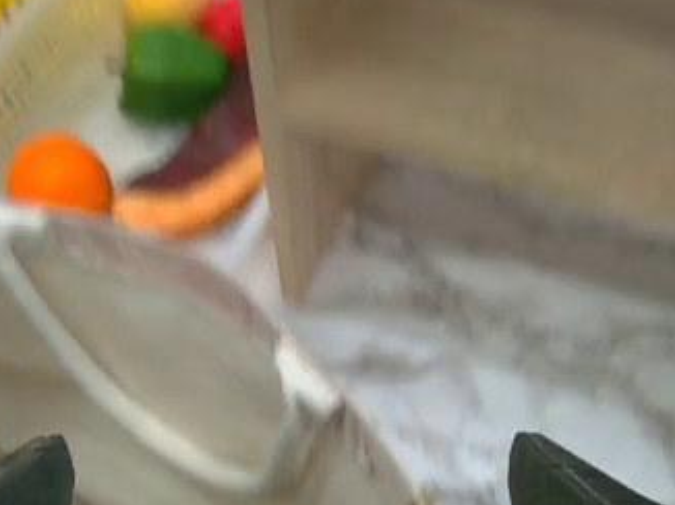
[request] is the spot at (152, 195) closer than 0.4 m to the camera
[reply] no
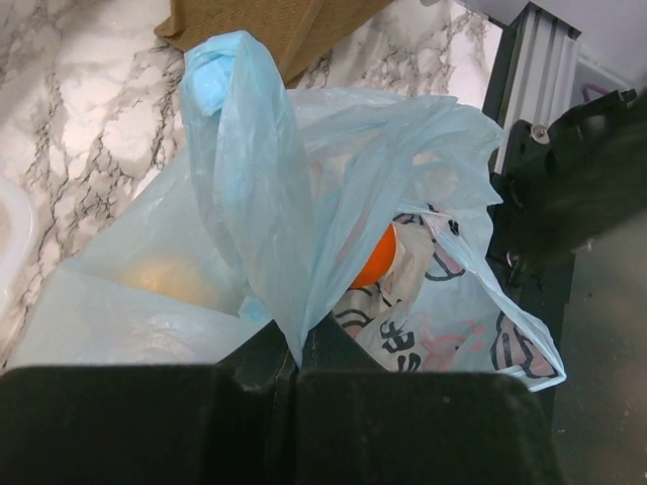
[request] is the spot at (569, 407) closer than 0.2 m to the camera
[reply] no
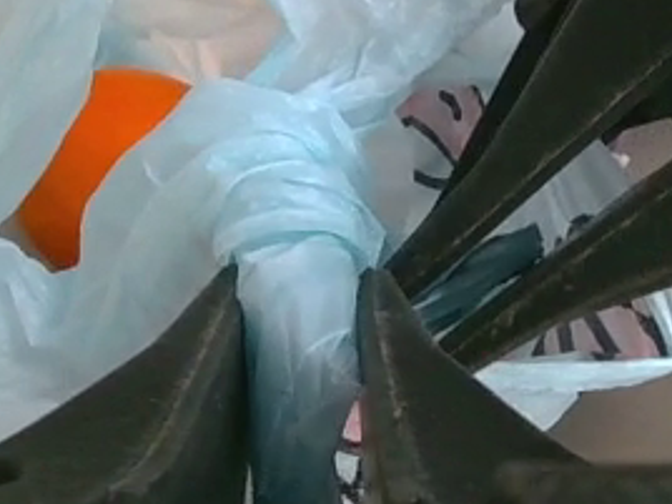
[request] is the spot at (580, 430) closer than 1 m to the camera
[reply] yes
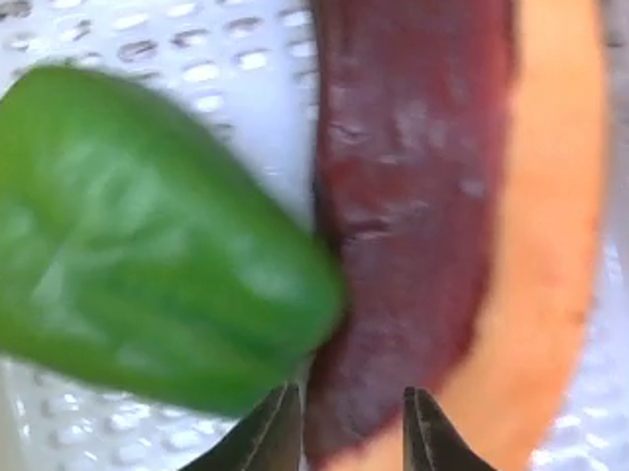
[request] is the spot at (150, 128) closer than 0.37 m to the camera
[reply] yes
